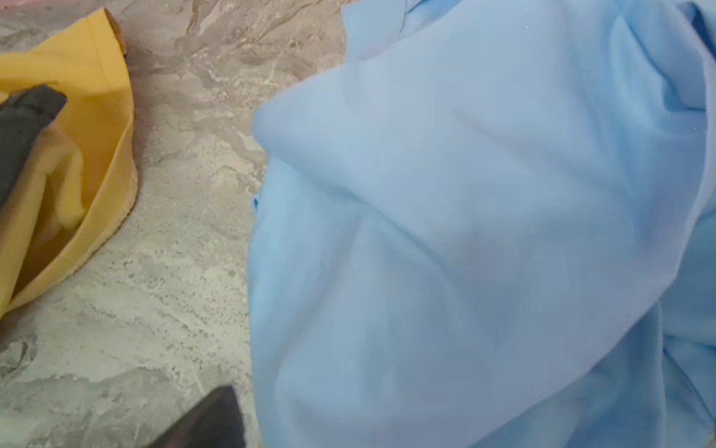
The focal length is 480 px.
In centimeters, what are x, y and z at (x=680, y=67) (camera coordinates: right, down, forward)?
(13.0, -5.8, 16.7)

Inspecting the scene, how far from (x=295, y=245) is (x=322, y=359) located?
69mm

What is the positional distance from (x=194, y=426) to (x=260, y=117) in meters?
0.181

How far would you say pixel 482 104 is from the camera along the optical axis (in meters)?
0.190

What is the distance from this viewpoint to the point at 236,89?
0.373m

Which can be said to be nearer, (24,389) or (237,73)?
(24,389)

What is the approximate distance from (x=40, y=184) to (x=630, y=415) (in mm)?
309

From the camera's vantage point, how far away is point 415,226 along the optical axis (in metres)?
0.190

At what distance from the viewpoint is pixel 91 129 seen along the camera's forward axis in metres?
0.372

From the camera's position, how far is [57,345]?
32.4 centimetres

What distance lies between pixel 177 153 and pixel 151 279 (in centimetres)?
8.3

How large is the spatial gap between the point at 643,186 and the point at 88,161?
13.22 inches

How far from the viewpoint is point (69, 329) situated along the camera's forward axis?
0.326 meters

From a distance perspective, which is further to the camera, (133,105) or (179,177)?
(133,105)

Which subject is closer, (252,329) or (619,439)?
(619,439)

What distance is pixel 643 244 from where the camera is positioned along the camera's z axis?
166 millimetres

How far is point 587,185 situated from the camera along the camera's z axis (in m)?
0.175

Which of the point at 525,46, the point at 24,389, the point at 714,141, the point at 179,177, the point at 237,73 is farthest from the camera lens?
the point at 237,73

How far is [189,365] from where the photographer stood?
28.9 centimetres

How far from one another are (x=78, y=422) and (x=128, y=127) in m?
0.159

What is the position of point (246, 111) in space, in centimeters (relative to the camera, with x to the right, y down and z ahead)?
(-7.5, -7.6, 35.9)

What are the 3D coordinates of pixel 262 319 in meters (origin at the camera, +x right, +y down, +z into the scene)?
(-0.040, 0.039, 0.249)

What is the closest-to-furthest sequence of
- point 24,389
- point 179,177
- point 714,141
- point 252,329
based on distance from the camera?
point 714,141 < point 252,329 < point 24,389 < point 179,177
